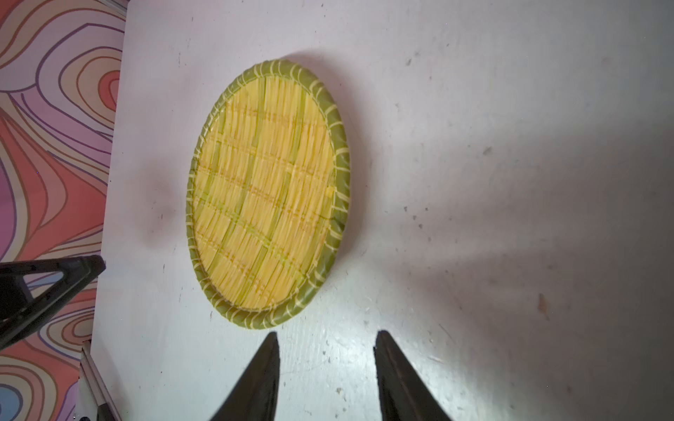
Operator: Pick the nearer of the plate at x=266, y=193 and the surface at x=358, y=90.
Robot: the surface at x=358, y=90
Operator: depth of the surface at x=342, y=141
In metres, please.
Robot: Roughly 0.130 m from the viewpoint.
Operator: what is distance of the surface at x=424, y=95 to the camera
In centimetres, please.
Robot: I'd say 12.6 cm.
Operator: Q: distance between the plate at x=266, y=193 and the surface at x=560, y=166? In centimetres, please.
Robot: Just about 16.9 cm.
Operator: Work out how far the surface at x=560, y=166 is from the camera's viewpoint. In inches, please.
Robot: Approximately 3.7 in.
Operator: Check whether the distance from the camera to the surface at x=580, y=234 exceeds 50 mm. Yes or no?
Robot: yes
